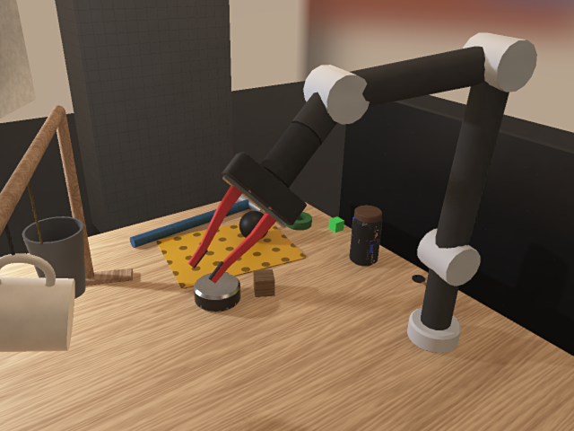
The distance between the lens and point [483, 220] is 1.20 meters.
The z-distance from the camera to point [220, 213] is 0.62 meters.
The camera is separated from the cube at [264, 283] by 0.94 meters.
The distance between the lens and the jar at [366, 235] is 1.02 meters.
